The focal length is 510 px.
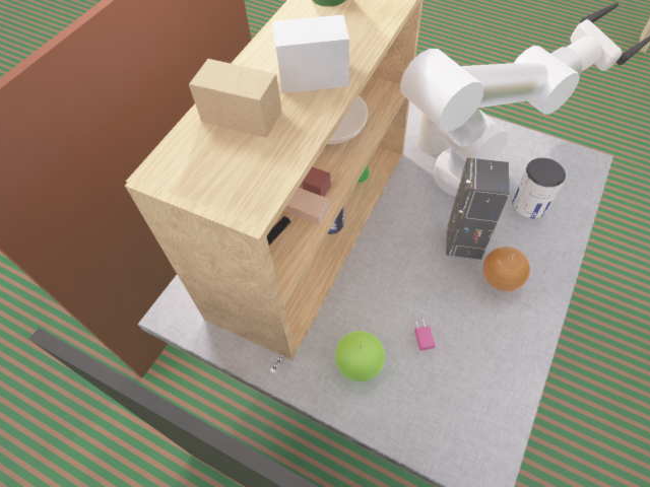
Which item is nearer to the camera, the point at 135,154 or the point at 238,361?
the point at 238,361

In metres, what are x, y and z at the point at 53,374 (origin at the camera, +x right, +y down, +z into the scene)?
(-0.846, 0.410, 1.607)

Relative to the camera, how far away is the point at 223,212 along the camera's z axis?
584mm

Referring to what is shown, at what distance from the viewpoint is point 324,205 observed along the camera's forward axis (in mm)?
793

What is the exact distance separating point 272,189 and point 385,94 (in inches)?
17.80

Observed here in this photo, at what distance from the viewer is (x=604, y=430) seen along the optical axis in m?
1.44

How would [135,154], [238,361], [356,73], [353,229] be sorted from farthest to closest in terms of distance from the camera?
[135,154], [353,229], [238,361], [356,73]

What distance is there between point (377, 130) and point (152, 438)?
3.723 ft

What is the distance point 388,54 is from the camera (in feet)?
3.04

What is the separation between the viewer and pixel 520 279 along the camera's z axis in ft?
2.92

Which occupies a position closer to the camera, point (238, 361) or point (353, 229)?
point (238, 361)

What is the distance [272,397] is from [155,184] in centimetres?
43.5

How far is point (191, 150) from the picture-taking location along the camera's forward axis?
639 millimetres

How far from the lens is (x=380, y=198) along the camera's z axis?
1.07 m

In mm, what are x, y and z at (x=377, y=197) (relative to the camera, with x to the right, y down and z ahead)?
(110, -97, 1060)

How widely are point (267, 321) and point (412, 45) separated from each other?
540mm

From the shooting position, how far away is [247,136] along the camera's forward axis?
25.52 inches

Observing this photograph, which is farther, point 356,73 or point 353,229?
point 353,229

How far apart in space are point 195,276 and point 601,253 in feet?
5.04

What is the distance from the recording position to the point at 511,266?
2.906 ft

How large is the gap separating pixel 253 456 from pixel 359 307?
372mm

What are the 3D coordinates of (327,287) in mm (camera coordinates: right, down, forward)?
(5, 83, 949)

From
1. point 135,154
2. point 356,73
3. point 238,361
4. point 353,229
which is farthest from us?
point 135,154
